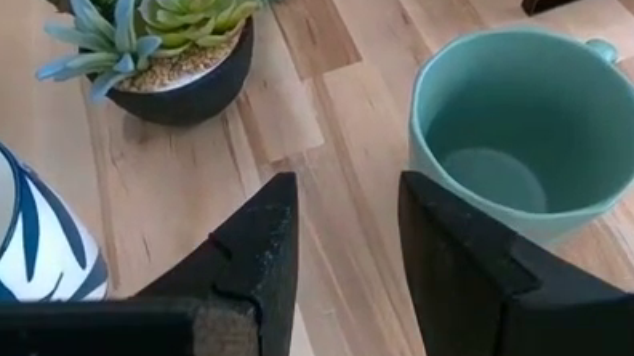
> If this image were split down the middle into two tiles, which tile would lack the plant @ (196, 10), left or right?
Right.
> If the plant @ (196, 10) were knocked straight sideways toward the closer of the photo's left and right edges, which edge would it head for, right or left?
Left.
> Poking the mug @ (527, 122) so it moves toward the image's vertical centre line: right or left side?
Right.
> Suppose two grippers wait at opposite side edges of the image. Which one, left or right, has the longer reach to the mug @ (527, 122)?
Left.
